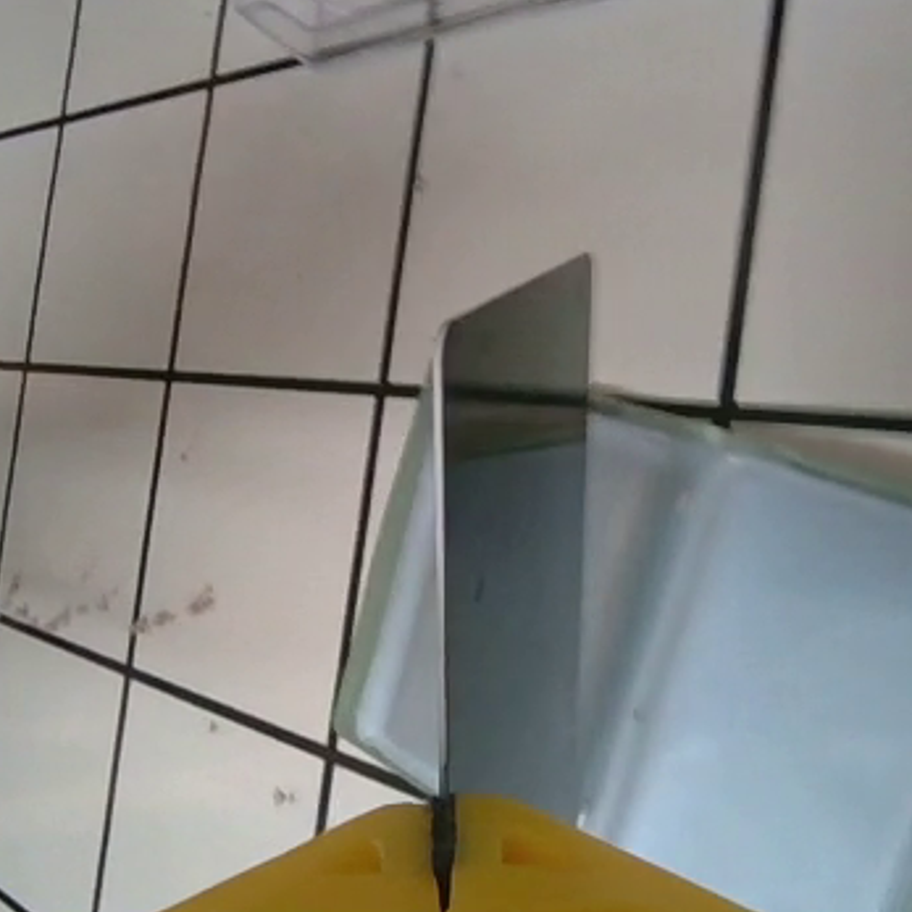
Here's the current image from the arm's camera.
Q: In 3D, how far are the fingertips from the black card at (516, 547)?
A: The gap is 3.0 centimeters.
